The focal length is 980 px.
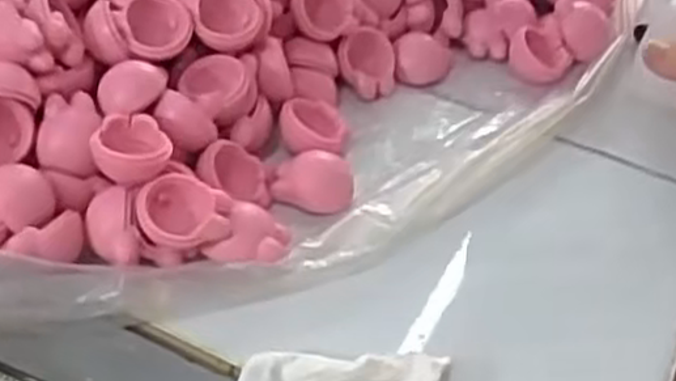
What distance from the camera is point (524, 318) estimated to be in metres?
0.372

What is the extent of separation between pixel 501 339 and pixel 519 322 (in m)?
0.011

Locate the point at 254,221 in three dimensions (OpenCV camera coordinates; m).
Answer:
(-0.032, 0.012, 0.368)

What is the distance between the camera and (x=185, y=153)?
38.4 cm

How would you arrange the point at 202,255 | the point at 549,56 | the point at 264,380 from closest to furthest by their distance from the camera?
1. the point at 264,380
2. the point at 202,255
3. the point at 549,56

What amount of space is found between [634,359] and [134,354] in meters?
0.181

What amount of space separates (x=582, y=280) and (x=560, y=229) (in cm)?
2.9

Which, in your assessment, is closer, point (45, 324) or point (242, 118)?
point (45, 324)

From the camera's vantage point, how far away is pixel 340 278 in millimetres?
372

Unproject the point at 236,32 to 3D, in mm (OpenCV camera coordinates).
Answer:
(-43, -67, 415)

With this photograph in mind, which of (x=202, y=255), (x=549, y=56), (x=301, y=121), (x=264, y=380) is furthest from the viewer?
(x=549, y=56)

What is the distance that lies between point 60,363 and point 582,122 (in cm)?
25.7

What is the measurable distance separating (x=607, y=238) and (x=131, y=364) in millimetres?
199

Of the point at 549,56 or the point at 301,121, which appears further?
the point at 549,56

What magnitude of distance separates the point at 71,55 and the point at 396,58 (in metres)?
0.161

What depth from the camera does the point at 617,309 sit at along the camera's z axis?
379 millimetres

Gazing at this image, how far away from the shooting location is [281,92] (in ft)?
1.381

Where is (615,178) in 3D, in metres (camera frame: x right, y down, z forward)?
(0.122, -0.005, 0.440)

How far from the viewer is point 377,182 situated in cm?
41.3

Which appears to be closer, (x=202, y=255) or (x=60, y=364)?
(x=60, y=364)

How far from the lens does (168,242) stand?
0.350m

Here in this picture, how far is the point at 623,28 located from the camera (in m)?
0.522

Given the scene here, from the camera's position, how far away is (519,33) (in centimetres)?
48.2
